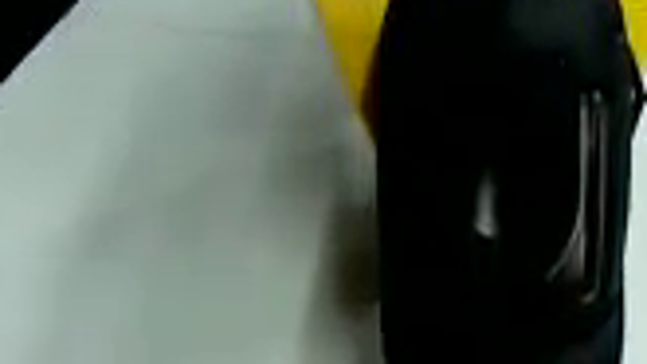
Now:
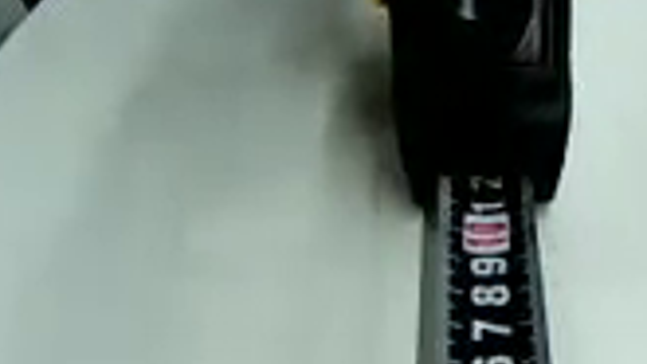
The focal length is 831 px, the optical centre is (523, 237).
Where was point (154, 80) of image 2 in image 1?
[110, 208]
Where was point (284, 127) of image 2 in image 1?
[255, 292]
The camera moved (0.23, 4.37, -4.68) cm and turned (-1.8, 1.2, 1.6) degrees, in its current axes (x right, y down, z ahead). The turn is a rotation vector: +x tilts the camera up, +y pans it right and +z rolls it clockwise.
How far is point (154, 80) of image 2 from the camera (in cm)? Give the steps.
Match in image 1: (110, 208)
Lens distortion: too large to triangulate
Estimated depth: about 27.1 cm
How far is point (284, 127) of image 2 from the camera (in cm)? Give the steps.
Match in image 1: (255, 292)
Lens distortion: too large to triangulate
Estimated depth: about 24.7 cm
